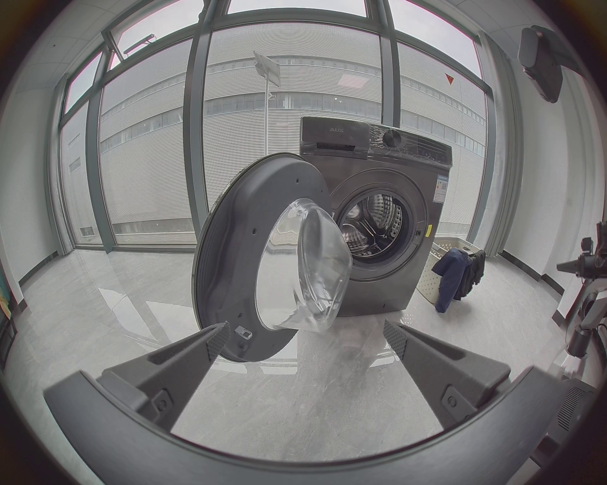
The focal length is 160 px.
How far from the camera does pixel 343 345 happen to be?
631 millimetres

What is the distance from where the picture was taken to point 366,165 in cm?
48.3

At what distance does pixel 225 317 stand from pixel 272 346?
7.17 inches

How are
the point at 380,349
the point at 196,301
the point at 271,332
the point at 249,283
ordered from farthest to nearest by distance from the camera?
the point at 380,349
the point at 271,332
the point at 249,283
the point at 196,301

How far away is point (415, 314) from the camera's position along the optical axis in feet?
2.492

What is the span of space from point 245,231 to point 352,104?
4.459ft

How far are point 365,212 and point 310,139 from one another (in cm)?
52.5

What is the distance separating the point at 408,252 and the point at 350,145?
1.609 feet

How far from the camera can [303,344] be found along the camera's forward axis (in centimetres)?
64.1

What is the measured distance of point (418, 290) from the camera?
36.57 inches

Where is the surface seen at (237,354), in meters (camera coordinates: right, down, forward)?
(-0.105, 0.180, 0.220)

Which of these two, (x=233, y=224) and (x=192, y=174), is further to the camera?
(x=192, y=174)

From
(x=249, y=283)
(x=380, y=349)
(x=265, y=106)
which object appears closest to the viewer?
(x=249, y=283)

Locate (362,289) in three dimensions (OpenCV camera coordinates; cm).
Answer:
(26.6, 21.2, 69.2)

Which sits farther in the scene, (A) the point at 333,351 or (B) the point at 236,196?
(A) the point at 333,351

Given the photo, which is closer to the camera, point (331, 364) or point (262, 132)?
point (331, 364)

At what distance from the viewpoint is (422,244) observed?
60.7cm

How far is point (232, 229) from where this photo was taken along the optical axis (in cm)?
18.7

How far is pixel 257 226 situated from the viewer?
211 mm

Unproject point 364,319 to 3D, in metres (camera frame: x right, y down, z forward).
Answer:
(0.314, 0.395, 0.761)

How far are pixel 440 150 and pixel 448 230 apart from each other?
5.205ft

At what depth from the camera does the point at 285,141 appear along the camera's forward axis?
1.093m

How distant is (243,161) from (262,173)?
1.146 m
